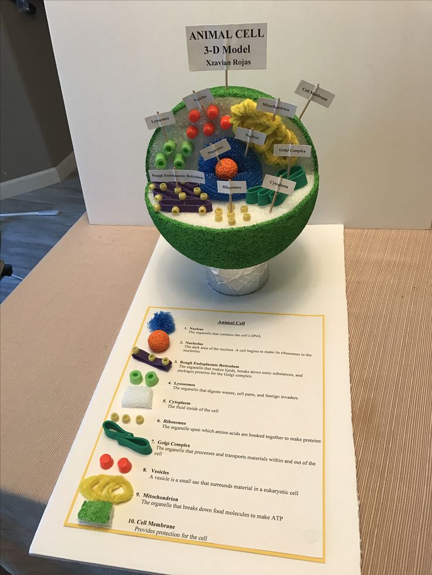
- What would you say the width of the green styrofoam sphere near 242,237 is? (in inches) Roughly is fine. Number only.
= 8
- Give the true size of the green ribbon piece near 269,194 along its longest axis. (in inches) Roughly is fine. Number only.
= 3
- What's the distance between the yellow yarn loop near 265,126 and the green styrofoam sphere near 242,237? (in inches) Roughly is fine. Number only.
= 5
